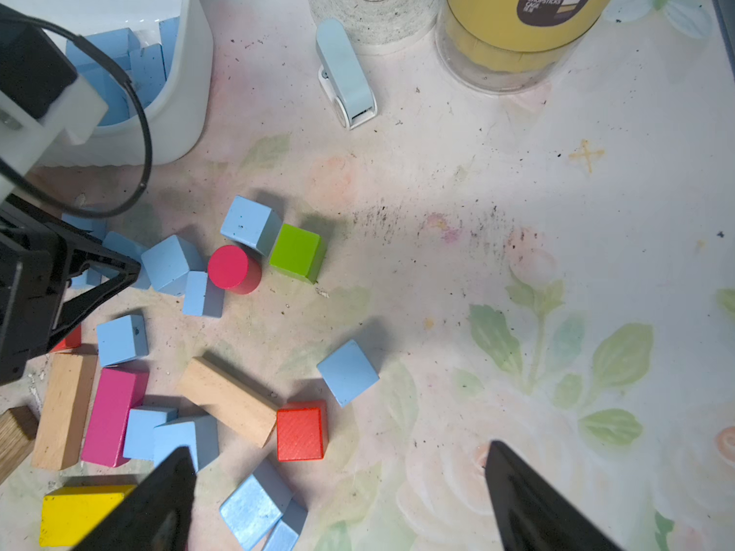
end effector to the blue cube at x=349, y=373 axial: 10.0 cm.
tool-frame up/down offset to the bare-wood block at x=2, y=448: Down: 12.9 cm.
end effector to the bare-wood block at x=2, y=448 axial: 9.6 cm.
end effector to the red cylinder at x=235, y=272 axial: 14.5 cm.
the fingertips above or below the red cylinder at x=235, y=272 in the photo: Below.
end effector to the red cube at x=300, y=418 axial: 8.6 cm.
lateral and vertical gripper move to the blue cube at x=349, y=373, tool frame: Right: 0.9 cm; down: 6.3 cm.
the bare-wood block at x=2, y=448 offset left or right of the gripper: Left: 24.5 cm.
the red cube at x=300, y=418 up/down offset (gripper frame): Down: 8.6 cm.
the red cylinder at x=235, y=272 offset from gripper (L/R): Left: 7.1 cm.
